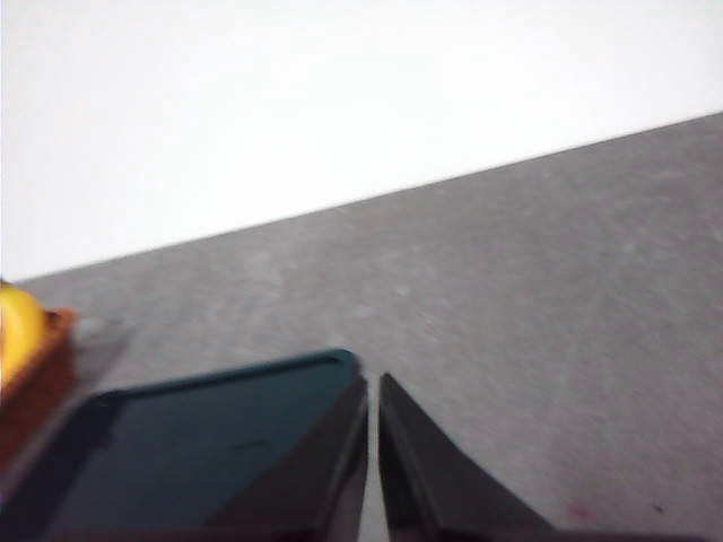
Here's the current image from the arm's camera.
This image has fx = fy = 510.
Q: In the photo, does the dark flat tray seen at (x=192, y=452) appear to the left of the hand? Reply YES or NO.
A: YES
Q: How far forward must the end effector still travel before its fingertips draw even with the dark flat tray seen at (x=192, y=452)?
A: 20.0 cm
